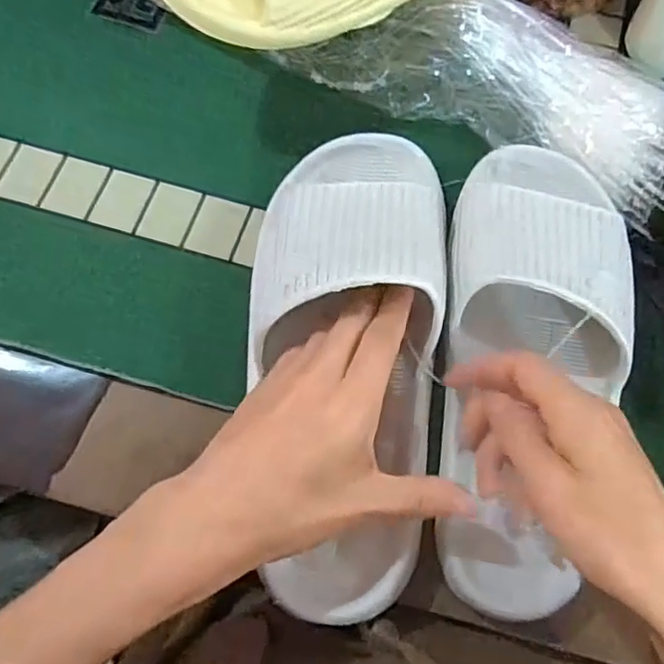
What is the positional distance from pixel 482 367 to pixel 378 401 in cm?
5.6

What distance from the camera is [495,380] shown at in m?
0.304

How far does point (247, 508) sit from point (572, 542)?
5.36 inches

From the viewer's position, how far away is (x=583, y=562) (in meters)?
0.253

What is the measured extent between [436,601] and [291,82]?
1.089ft

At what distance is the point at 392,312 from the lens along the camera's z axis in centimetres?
31.9

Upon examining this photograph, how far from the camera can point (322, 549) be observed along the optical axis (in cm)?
32.7

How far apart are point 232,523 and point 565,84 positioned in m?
0.328

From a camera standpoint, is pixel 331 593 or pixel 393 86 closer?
pixel 331 593

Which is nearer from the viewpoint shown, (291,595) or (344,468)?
(344,468)

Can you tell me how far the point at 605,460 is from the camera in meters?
0.249

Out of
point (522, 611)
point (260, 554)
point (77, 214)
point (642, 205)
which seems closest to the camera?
point (260, 554)

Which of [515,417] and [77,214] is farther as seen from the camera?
[77,214]

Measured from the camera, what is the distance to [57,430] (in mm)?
373

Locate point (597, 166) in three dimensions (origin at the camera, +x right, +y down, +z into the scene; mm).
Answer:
(168, -105, 373)

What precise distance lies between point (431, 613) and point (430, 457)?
0.079 m

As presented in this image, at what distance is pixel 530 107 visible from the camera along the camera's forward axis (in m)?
0.393

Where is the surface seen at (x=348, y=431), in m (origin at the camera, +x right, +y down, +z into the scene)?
(0.009, 0.045, 0.291)

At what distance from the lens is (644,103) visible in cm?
35.9

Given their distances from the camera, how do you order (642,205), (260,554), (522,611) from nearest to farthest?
(260,554) → (522,611) → (642,205)

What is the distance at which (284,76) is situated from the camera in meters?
0.421

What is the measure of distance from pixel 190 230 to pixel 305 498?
0.195m

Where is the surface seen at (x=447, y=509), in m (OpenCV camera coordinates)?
(0.054, 0.081, 0.288)
